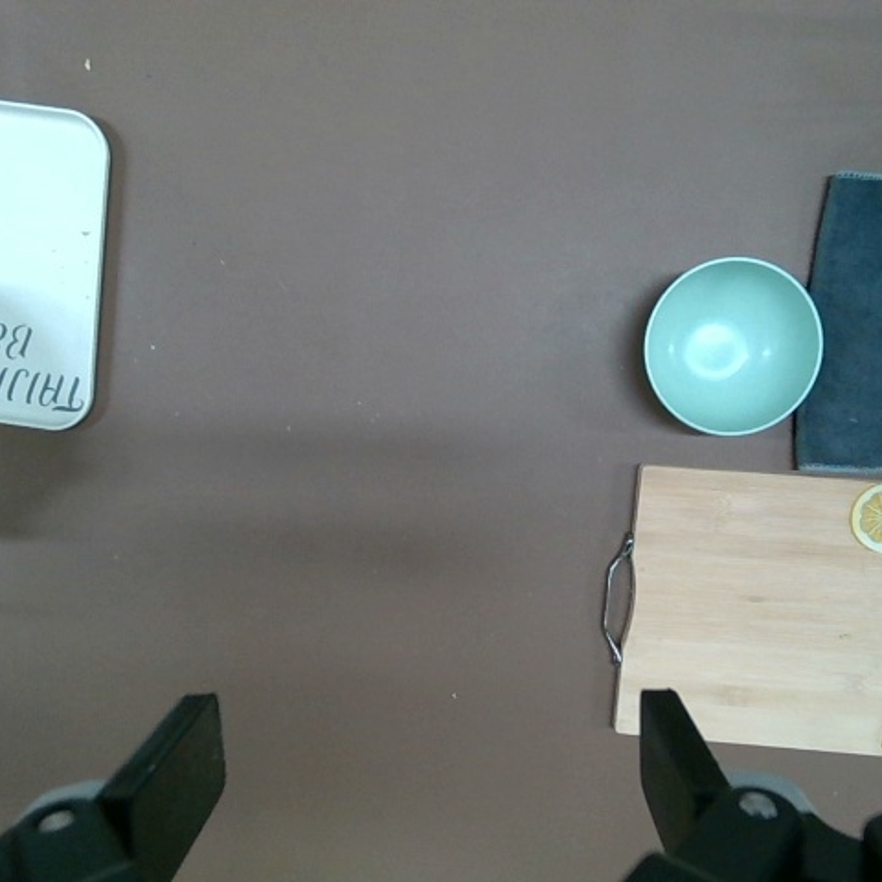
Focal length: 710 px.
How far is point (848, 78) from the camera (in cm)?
55.6
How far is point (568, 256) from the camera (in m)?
0.583
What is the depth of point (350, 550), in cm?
62.0
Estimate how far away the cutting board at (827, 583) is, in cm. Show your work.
Physical size ≈ 23.5 cm
Edges: (813, 748), (837, 479)
Apparent size = √((837 − 813)² + (748 − 479)²) = 270 px
Depth = focal length × physical size / apparent size = 710 × 23.5 / 270 = 61.8 cm
